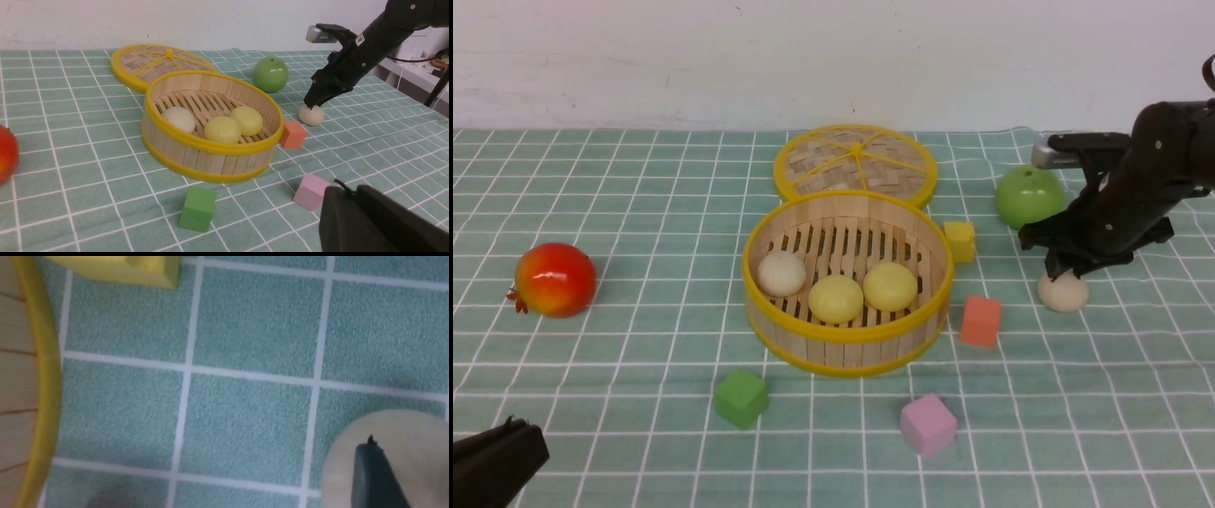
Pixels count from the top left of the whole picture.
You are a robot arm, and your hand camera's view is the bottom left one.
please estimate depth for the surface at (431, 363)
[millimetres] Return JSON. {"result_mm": 150}
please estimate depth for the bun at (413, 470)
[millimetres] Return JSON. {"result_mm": 124}
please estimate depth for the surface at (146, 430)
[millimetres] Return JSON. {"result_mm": 166}
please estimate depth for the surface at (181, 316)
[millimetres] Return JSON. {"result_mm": 163}
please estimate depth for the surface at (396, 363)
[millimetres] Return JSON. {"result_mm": 153}
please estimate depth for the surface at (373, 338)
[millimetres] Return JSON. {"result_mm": 154}
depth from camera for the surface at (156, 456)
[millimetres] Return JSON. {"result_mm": 165}
